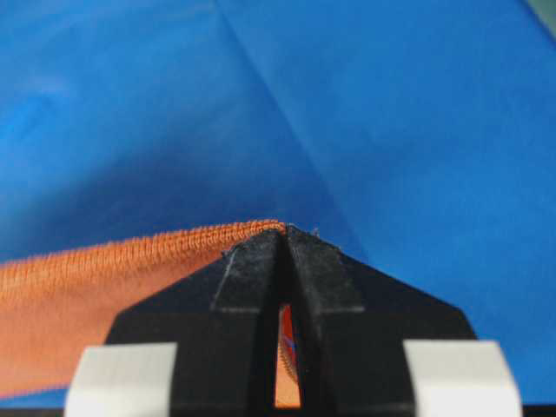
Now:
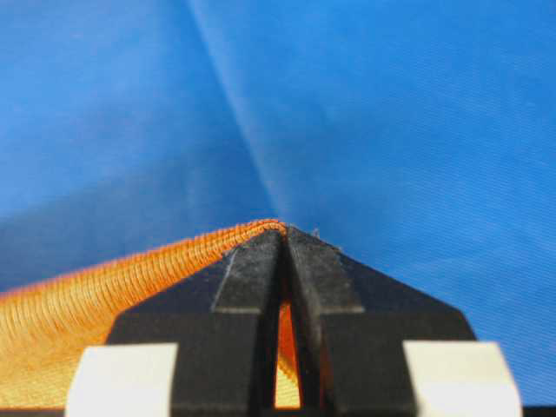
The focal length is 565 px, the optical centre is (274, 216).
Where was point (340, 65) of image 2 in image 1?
[354, 94]
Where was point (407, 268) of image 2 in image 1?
[423, 229]
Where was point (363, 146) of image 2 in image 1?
[379, 147]
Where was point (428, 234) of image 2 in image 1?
[436, 203]
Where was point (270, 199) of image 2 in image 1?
[314, 194]
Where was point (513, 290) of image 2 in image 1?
[509, 236]
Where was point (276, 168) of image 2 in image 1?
[316, 171]
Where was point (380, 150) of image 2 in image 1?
[392, 148]
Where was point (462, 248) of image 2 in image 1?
[464, 210]
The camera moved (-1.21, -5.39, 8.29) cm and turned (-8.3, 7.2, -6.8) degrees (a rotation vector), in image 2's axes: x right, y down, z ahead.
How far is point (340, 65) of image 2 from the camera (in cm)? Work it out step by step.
Same point in image 1: (354, 94)
Lens distortion: small
Without the rotation = (354, 94) rotated by (8.3, -7.2, 6.8) degrees = (304, 14)
Disparity in y = 14 − 65 = -51 px
Pixels from centre = 14 − 216 = -202 px
Depth = (focal length × move down − pixels from centre × move ahead) ÷ disparity = (565 × (-5.39) − (-202) × 8.29) ÷ (-51) = (-3045.35 − (-1674.58)) ÷ (-51) = -1370.77 ÷ (-51) = 26.9 cm
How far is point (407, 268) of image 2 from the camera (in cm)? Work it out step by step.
Same point in image 1: (423, 229)
Lens distortion: small
Without the rotation = (423, 229) rotated by (8.3, -7.2, 6.8) degrees = (352, 161)
Disparity in y = 161 − 268 = -107 px
Pixels from centre = 161 − 216 = -55 px
Depth = (focal length × move down − pixels from centre × move ahead) ÷ disparity = (565 × (-5.39) − (-55) × 8.29) ÷ (-107) = (-3045.35 − (-455.95)) ÷ (-107) = -2589.4 ÷ (-107) = 24.2 cm
